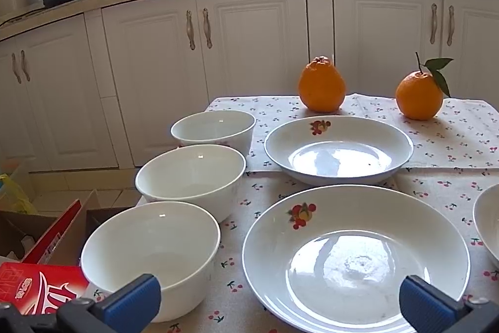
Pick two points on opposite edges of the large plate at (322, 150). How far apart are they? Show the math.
True size ≈ 18.1 cm
Edges: (266, 152), (413, 148)
Size in the image = √((413 - 266)² + (152 - 148)²) = 147 px
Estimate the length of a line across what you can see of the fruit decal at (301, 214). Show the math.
True size ≈ 3.0 cm
Edges: (289, 221), (316, 207)
Size in the image = √((316 - 289)² + (221 - 207)²) = 30 px
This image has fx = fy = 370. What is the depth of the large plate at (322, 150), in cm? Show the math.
Distance from the camera = focal length × true size / size in the image = 370 × 18.1 / 147 = 45.6 cm
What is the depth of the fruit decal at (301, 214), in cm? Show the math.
Distance from the camera = focal length × true size / size in the image = 370 × 3.0 / 30 = 37.0 cm
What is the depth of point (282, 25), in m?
1.149
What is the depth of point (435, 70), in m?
0.537
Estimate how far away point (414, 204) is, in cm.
33.0
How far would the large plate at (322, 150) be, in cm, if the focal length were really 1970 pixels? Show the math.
Distance from the camera = focal length × true size / size in the image = 1970 × 18.1 / 147 = 242.6 cm
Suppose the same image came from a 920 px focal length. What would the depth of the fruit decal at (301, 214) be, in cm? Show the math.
Distance from the camera = focal length × true size / size in the image = 920 × 3.0 / 30 = 92.0 cm
